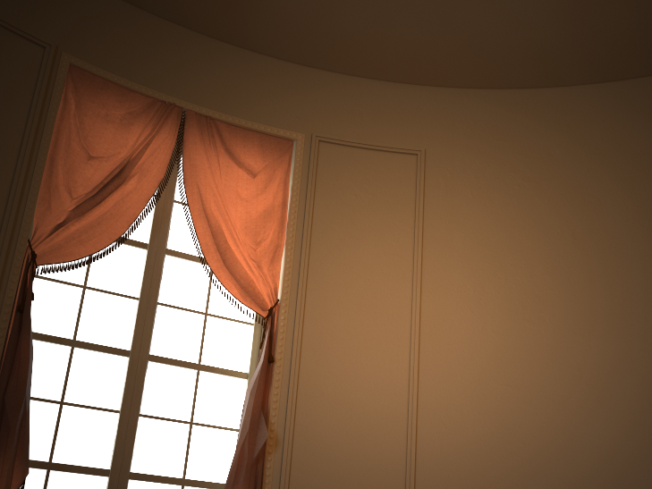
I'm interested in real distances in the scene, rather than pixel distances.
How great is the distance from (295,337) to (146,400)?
841 mm

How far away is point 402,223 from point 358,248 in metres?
0.32

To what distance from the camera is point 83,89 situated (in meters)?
4.42

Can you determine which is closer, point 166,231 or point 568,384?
point 568,384

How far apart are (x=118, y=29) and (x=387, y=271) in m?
2.02

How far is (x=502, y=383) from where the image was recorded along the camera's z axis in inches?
168

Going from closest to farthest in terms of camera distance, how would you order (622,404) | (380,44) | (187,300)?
(622,404) < (187,300) < (380,44)

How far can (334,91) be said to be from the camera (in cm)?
507

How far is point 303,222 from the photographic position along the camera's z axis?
464cm

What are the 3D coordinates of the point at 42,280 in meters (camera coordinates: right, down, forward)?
(-1.44, 0.19, 4.17)

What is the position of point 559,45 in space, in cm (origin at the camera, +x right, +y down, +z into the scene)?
(138, -118, 471)

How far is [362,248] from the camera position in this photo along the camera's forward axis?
15.2 ft

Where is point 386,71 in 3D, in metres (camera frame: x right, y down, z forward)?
(0.39, -1.08, 5.08)

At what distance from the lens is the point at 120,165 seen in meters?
4.31

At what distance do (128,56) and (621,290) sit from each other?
3049 mm

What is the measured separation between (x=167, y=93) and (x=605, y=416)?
3013mm

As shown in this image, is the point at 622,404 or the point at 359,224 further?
the point at 359,224

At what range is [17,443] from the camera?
348 centimetres

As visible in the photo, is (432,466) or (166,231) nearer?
(432,466)

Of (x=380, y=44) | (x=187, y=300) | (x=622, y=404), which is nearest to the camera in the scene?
(x=622, y=404)

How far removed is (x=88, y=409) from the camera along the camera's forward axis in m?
4.02

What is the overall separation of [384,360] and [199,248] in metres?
1.18

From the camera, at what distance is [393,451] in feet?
13.6
